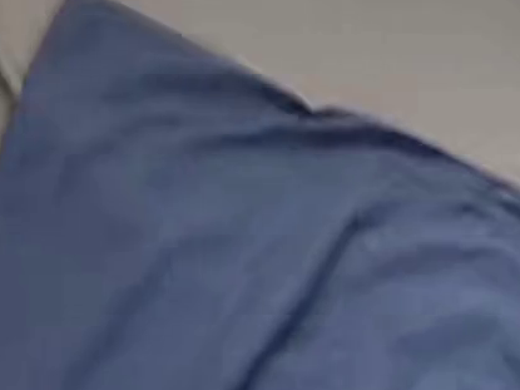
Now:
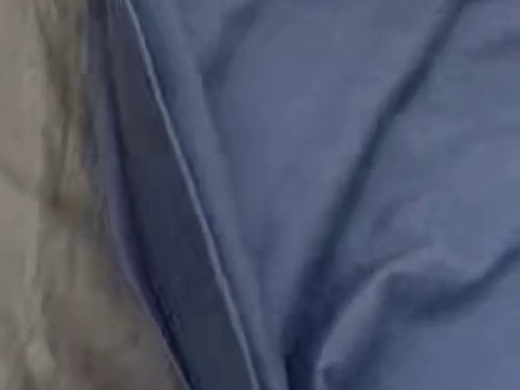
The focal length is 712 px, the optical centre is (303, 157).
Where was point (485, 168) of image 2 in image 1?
[351, 385]
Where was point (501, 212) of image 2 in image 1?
out of view
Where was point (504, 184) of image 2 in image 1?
out of view
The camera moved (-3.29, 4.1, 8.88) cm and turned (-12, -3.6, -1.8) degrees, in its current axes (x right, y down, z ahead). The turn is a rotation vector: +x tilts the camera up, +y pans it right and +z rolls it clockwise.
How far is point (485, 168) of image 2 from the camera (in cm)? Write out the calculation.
Match in image 1: (351, 385)
Lens distortion: too large to triangulate
Depth by eye ≈ 31.2 cm
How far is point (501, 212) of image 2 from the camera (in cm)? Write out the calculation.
Match in image 1: out of view, so can't triangulate
Depth by eye ≈ 30.2 cm
